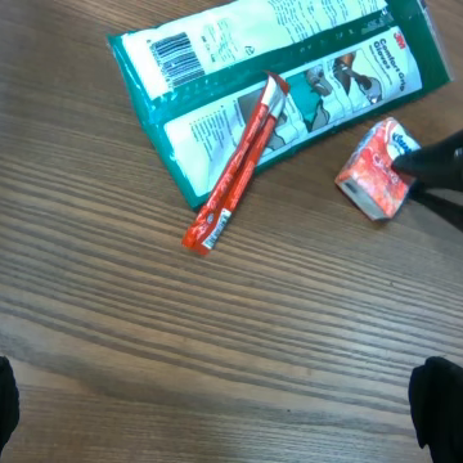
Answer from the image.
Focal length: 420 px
Prompt: Would the green packet seen at (351, 49) have to move leftward in the image to sit directly above or below the barcode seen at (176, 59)?
Response: Yes.

Prompt: From the camera's viewpoint, on which side of the barcode is the green packet seen at (351, 49) not located: right or left?
Response: Left.

